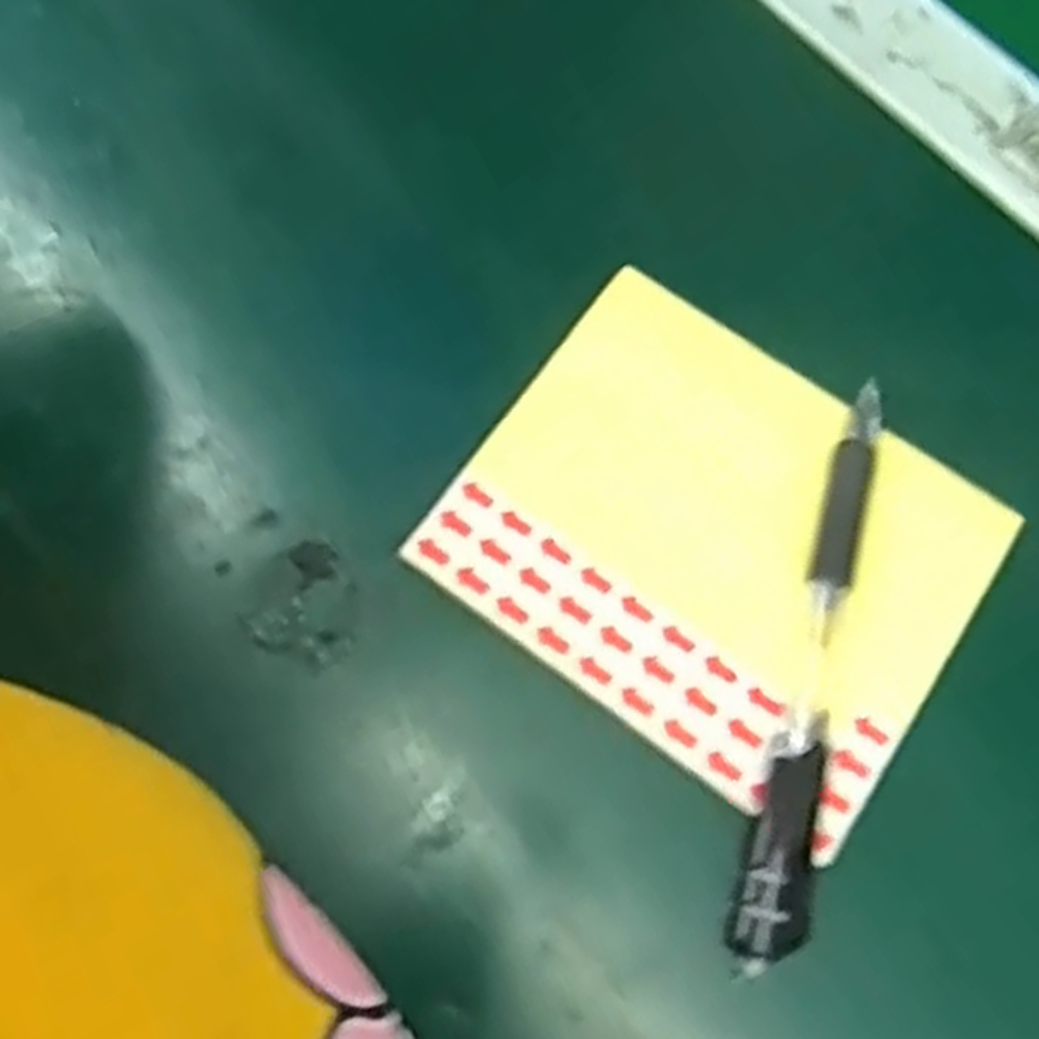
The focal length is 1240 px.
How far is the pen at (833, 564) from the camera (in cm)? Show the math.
Opposite edges: (853, 401), (770, 968)
True size across the line of sight: about 13.6 cm
Size in the image = sqrt((853 - 770)^2 + (968 - 401)^2) = 573 px
Depth = focal length * true size / size in the image = 1240 * 13.6 / 573 = 29.4 cm
